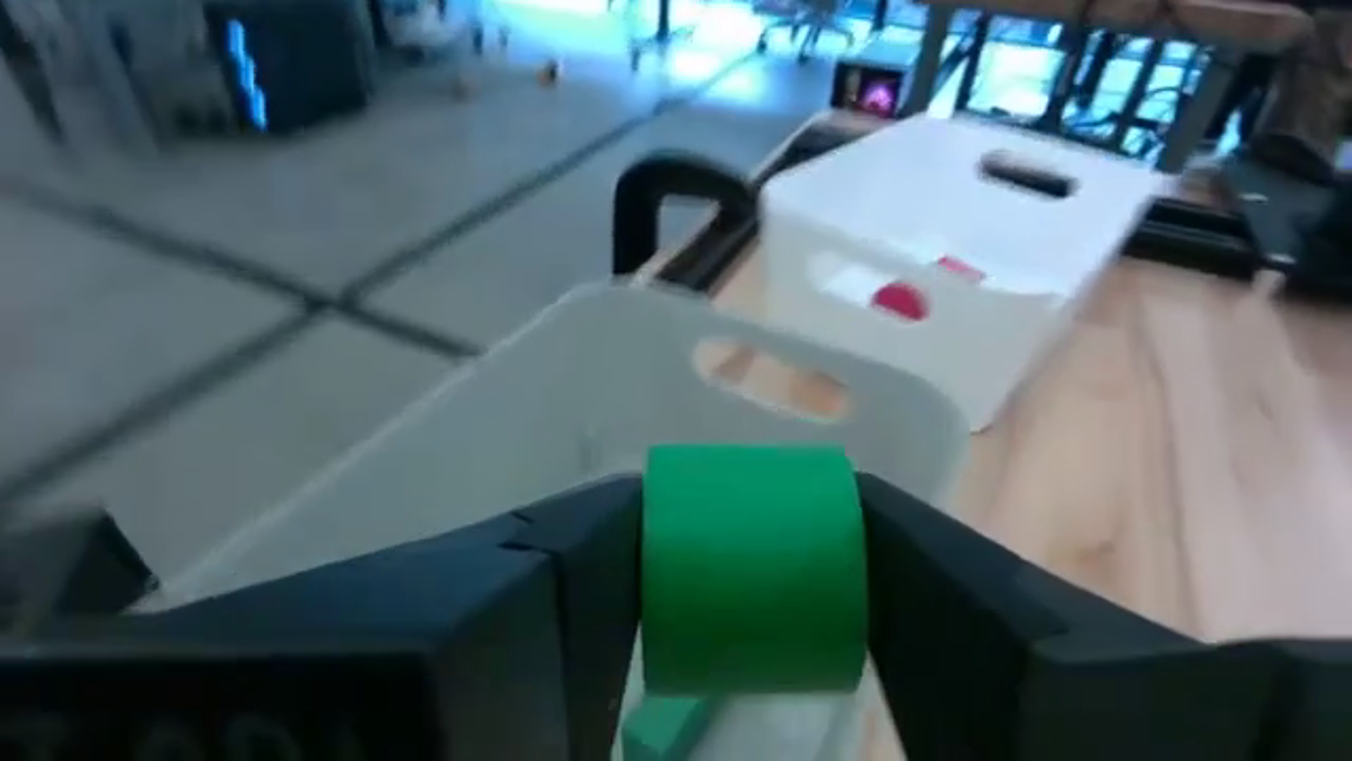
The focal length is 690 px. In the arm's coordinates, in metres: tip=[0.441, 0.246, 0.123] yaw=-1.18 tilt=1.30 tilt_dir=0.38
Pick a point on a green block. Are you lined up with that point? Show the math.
Green block: at (750, 554)
Where the gripper would land if lowered vertically: (746, 506)
Gap right in the picture ≈ -0.002 m
Gap up in the picture ≈ -0.018 m
Picture right, in the arm's axes = (cos(yaw), sin(yaw)) = (cos(-1.18), sin(-1.18)) = (0.381, -0.925)
Picture up, in the arm's axes = (-sin(yaw), cos(yaw)) = (0.925, 0.381)
Move = gap right × picture right + gap up × picture up = -0.002 × (0.381, -0.925) + (-0.018) × (0.925, 0.381) = (-0.017, -0.005) m
Target = tip + move = (0.441, 0.246) + (-0.017, -0.005) = (0.424, 0.241) m
Distance to move = √((-0.017)² + (-0.005)²) = 0.018 m
Lined up (within 0.02 m)? 0.018 < 0.02, so yes
